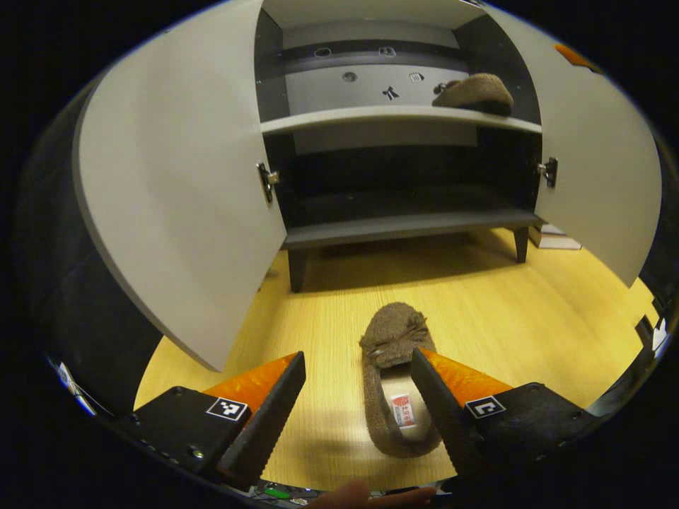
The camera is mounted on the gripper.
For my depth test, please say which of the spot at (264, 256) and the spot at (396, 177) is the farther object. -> the spot at (396, 177)
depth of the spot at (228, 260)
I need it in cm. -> 18.7 cm
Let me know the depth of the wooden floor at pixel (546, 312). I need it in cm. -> 22.0 cm
